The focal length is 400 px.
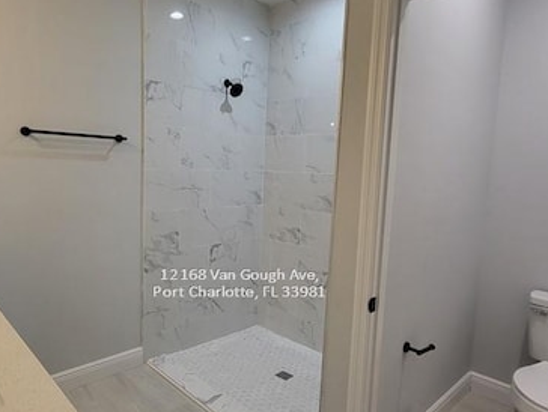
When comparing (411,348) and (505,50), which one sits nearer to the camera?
(411,348)

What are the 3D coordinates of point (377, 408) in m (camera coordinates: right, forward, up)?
(0.39, 1.71, -0.82)

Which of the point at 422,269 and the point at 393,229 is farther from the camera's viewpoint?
the point at 422,269

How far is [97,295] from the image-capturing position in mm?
2308

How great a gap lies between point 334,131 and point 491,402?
75.8 inches

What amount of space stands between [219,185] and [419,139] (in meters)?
1.57

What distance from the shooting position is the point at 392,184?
4.98ft

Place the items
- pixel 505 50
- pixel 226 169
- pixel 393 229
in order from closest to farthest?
pixel 393 229 → pixel 505 50 → pixel 226 169

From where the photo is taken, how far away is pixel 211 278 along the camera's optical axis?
305 centimetres

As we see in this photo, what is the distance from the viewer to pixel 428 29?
1.76m

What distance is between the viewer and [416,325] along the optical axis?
6.67ft

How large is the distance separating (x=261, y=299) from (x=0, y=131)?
7.71 ft

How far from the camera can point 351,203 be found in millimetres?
1525

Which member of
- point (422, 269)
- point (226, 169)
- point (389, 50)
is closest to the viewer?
point (389, 50)

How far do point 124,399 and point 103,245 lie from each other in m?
0.90

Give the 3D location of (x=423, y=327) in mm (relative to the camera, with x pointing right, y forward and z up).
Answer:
(702, 2109, -593)

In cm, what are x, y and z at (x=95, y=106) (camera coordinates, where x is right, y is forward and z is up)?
(-103, 218, 57)

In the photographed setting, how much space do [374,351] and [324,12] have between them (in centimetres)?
231

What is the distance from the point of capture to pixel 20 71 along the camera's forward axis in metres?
1.85

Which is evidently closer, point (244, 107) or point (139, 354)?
point (139, 354)

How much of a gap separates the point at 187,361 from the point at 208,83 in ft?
6.45

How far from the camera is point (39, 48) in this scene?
1.92 metres

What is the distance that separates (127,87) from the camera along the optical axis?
2321 millimetres
